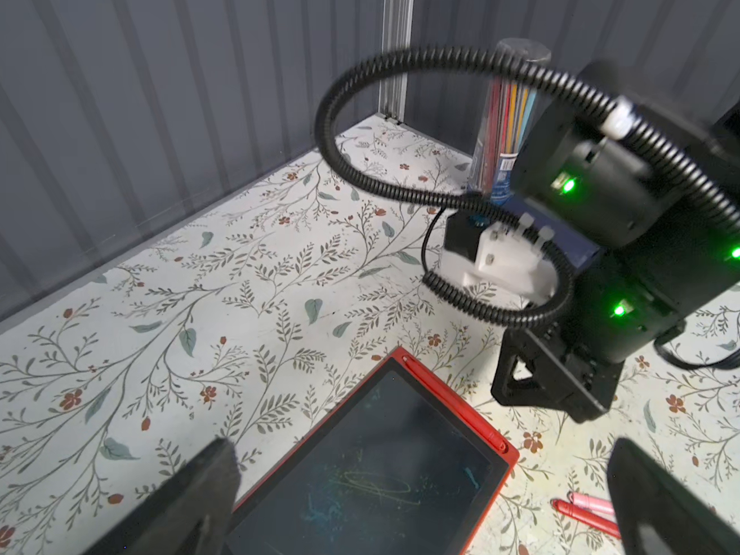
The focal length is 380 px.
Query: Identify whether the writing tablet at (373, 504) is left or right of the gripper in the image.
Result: left
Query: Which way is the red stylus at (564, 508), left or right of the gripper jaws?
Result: Pretty sure it's right.
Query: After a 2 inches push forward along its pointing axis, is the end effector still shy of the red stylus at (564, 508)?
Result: yes
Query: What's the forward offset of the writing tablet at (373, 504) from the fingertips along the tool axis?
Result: Approximately 4.4 inches.
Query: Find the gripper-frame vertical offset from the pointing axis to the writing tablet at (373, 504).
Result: It's 8.3 inches down.
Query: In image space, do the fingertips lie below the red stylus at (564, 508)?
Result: No.
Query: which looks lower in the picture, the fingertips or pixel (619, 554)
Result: In the picture, pixel (619, 554) appears lower than the fingertips.
